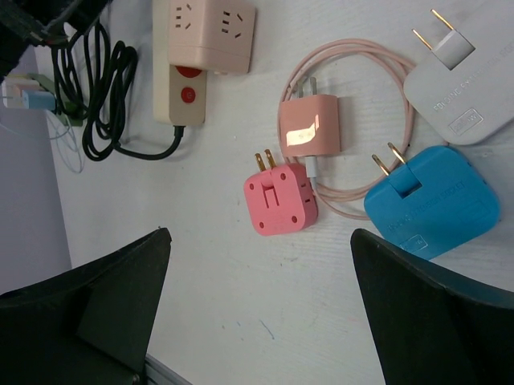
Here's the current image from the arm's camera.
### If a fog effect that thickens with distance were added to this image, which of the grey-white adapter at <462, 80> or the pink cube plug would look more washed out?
the pink cube plug

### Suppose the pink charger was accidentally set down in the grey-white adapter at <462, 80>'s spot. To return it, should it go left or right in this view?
left

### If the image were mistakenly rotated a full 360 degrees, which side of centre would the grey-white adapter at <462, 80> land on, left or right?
right

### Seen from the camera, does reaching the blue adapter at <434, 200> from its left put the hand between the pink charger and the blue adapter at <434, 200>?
yes

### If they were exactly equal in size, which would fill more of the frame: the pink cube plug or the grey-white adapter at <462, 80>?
the grey-white adapter

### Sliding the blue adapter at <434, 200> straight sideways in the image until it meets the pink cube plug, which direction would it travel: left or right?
left

